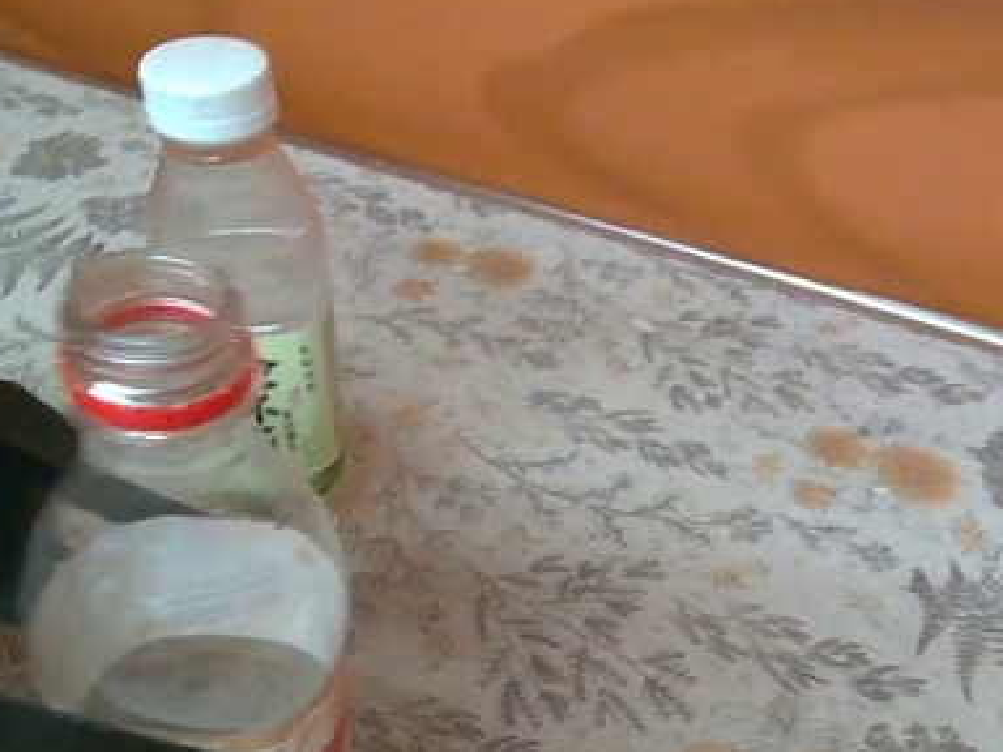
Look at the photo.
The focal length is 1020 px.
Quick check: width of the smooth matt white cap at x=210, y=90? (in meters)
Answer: Maybe 0.038 meters.
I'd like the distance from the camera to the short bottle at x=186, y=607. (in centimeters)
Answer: The depth is 20.0 centimeters.
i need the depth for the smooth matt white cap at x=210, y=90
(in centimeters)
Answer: Around 30.2 centimeters.
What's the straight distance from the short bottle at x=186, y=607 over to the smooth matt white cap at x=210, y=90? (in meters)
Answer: I get 0.180 meters.
